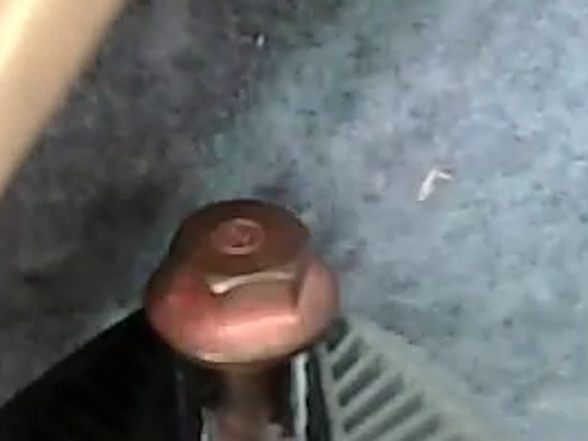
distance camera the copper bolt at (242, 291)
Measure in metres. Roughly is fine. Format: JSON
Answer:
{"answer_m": 0.11}
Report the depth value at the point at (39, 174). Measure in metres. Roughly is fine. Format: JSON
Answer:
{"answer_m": 0.12}
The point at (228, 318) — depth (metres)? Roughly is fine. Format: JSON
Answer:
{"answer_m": 0.11}
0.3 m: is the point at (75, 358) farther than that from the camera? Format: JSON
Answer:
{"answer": false}
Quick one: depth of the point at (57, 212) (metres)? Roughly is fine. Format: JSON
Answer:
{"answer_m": 0.12}
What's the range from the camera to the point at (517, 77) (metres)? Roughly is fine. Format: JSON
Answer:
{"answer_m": 0.12}
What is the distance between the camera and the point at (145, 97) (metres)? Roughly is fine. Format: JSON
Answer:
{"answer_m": 0.12}
